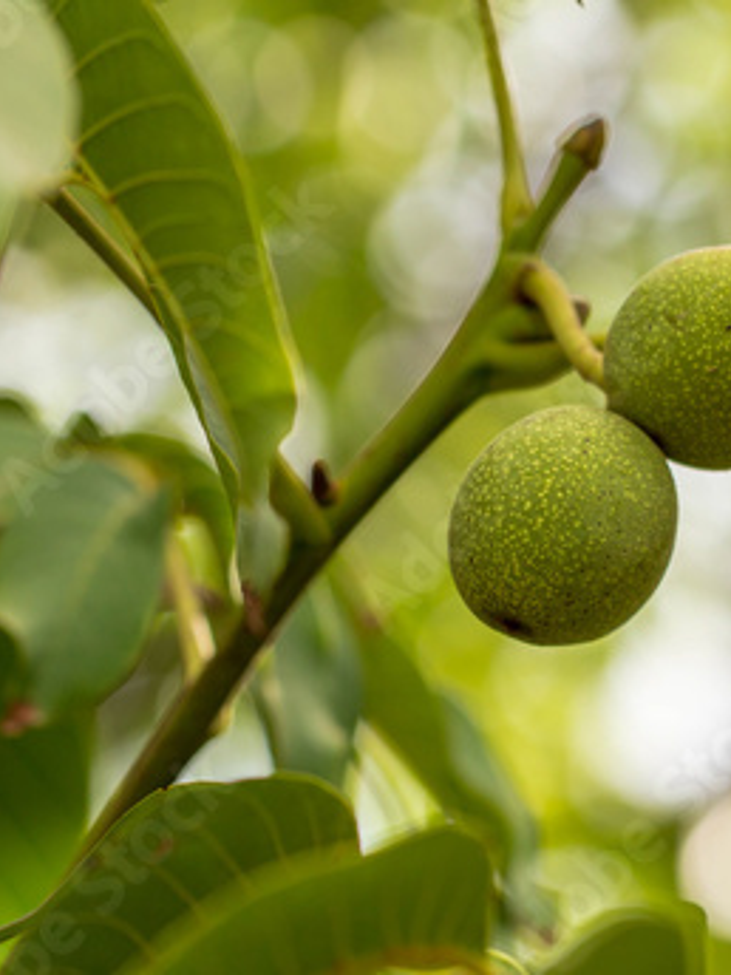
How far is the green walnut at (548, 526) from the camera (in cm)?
81.1
